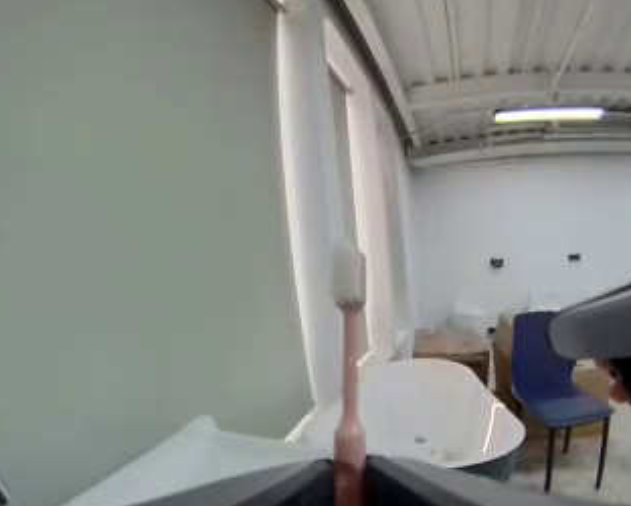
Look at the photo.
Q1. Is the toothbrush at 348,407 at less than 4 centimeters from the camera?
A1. No.

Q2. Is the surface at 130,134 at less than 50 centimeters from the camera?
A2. No.

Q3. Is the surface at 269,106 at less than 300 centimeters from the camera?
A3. Yes.

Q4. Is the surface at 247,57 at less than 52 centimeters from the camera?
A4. No.

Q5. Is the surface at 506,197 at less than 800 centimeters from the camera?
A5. Yes.

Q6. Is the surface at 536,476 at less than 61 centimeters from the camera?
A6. No.

